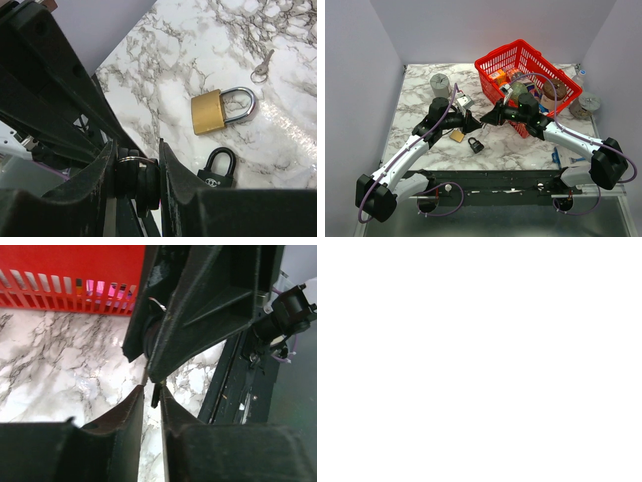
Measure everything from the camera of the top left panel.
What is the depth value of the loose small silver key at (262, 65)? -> 360 mm.
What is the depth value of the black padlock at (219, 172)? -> 348 mm.
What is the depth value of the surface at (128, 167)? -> 121 mm.
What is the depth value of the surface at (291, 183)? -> 289 mm.
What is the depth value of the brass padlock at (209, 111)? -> 372 mm.
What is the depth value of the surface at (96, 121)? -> 169 mm.
